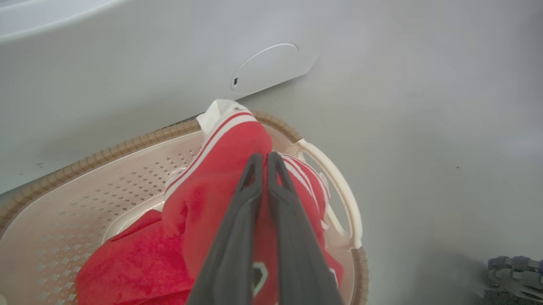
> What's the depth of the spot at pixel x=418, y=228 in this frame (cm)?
around 37.2 cm
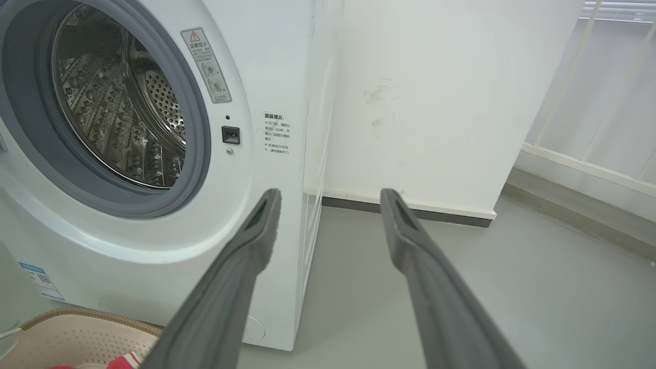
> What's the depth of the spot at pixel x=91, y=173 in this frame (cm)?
around 44.1 cm
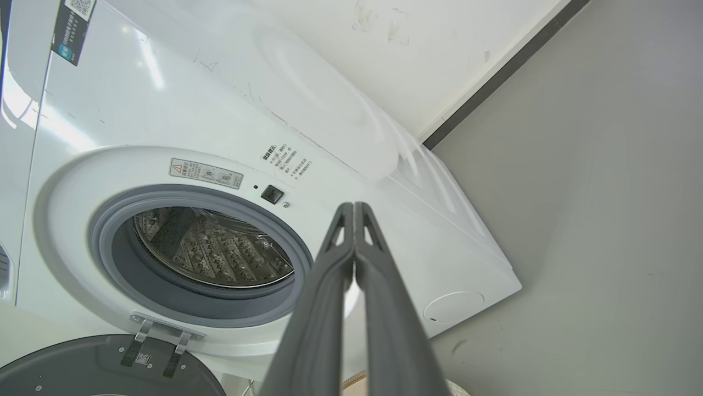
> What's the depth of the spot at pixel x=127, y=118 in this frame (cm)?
around 26.3 cm
